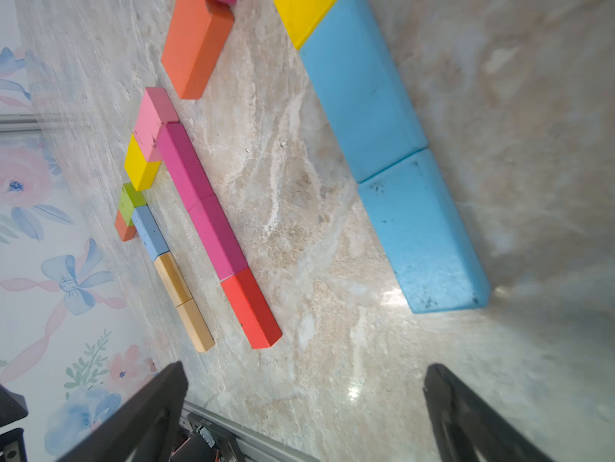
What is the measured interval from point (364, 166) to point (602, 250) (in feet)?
0.263

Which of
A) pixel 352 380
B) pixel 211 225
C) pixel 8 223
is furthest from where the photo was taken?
pixel 8 223

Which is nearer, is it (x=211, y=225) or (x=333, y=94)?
(x=333, y=94)

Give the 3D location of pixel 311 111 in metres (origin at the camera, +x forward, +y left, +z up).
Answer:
(0.132, -0.002, 0.057)

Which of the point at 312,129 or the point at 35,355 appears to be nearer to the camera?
the point at 312,129

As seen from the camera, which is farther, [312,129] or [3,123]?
[3,123]

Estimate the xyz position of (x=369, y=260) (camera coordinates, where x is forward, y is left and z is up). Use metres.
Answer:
(0.136, -0.033, -0.015)

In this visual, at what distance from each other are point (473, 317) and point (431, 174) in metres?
0.062

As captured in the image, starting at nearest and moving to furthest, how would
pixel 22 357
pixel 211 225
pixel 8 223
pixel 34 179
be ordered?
pixel 211 225, pixel 22 357, pixel 8 223, pixel 34 179

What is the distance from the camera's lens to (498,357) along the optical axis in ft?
0.358

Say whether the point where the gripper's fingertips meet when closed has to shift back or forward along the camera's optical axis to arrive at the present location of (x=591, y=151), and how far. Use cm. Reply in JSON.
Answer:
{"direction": "back", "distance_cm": 2.0}

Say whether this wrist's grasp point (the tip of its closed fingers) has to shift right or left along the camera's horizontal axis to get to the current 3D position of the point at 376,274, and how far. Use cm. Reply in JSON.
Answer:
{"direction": "right", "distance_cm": 3.5}

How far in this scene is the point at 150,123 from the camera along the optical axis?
215mm

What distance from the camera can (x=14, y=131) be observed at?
2.067ft

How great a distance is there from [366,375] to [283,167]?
13.2 centimetres

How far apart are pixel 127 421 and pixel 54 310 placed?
2.468 feet

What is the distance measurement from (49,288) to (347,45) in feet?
2.649

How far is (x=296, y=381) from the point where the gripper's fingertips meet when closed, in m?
0.143

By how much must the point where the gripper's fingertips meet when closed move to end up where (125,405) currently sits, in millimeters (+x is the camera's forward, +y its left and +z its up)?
(-22, 53, 5)

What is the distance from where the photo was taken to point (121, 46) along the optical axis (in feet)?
0.784

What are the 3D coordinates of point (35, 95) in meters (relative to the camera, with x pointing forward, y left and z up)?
(0.548, 0.572, 0.266)

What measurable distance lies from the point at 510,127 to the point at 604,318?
0.067m

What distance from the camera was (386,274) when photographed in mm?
132

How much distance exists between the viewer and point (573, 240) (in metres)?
0.083

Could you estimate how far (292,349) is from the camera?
0.210m

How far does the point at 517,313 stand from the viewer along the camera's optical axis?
100 mm

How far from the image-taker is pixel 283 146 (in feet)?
0.493
